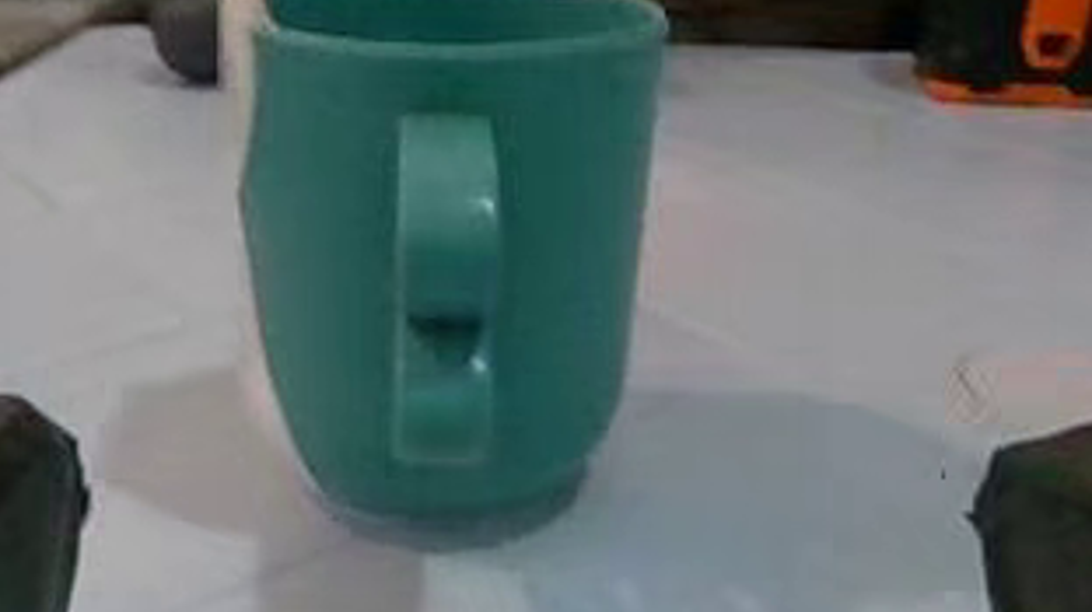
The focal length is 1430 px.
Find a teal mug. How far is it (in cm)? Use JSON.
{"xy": [442, 197], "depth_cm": 21.8}
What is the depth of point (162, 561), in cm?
27.0
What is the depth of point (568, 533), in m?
0.282
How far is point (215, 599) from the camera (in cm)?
25.8
